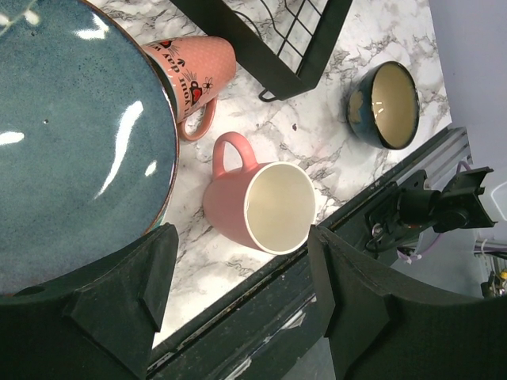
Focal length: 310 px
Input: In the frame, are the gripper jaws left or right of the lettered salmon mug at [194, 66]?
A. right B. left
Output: A. right
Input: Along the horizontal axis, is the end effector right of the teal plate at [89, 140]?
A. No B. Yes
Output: B. Yes
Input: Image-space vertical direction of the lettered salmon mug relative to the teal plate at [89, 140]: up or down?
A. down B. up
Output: B. up
